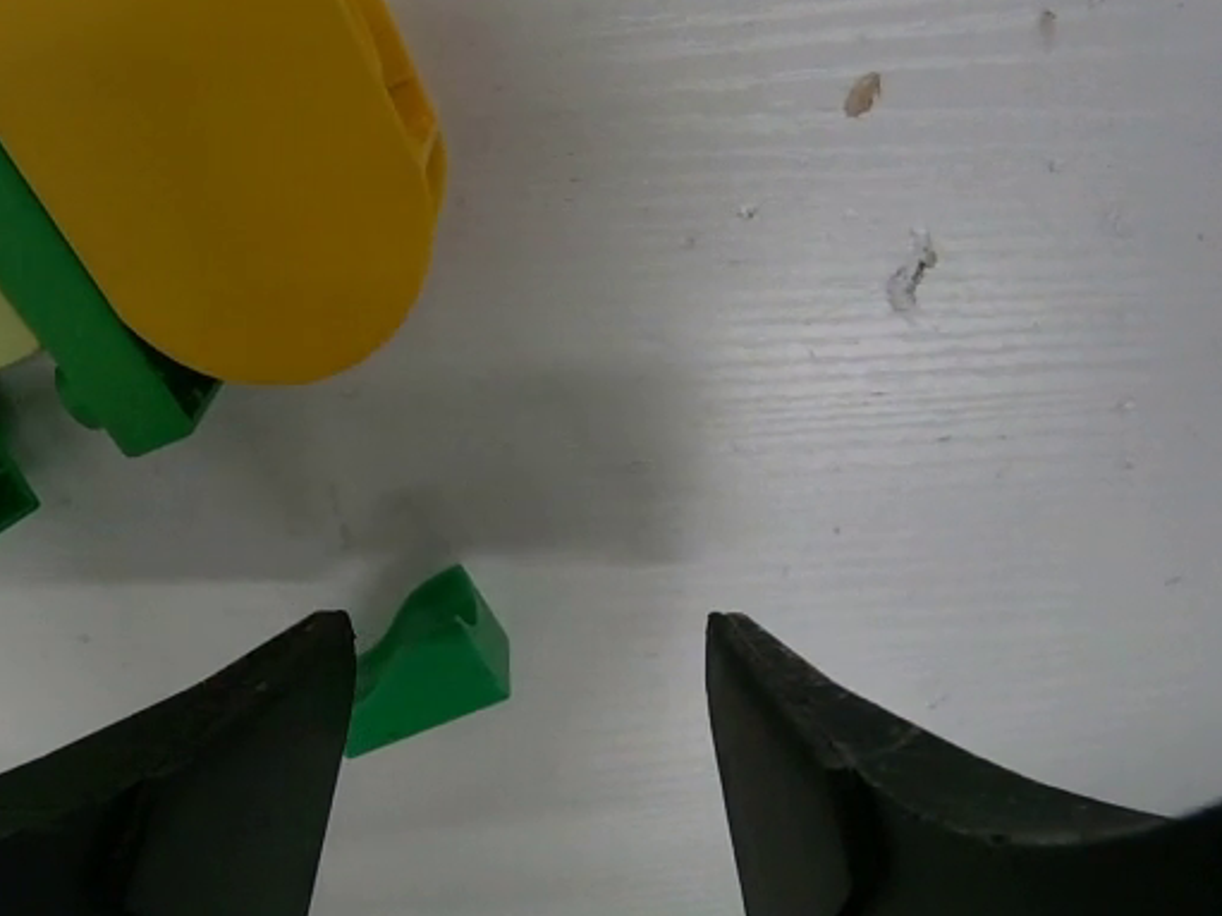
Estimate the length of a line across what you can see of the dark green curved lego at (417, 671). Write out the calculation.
Physical size: about 2.0 cm
Endpoints: (396, 615), (438, 724)
Size in the image = sqrt((438 - 396)^2 + (724 - 615)^2) = 117 px
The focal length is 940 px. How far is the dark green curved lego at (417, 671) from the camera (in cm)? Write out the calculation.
Depth = focal length * physical size / size in the image = 940 * 2.0 / 117 = 16.1 cm
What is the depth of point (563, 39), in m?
0.119
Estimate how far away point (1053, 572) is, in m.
0.170
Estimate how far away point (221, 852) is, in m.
0.094
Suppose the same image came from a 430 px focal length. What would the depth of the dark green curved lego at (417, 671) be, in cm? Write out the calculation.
Depth = focal length * physical size / size in the image = 430 * 2.0 / 117 = 7.4 cm
